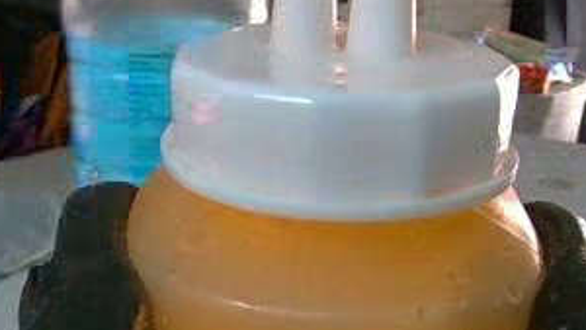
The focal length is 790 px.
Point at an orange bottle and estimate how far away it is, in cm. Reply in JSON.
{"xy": [334, 243], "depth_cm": 6.7}
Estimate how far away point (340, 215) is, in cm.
6.5
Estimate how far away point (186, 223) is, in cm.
7.4
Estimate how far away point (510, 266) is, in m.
0.07
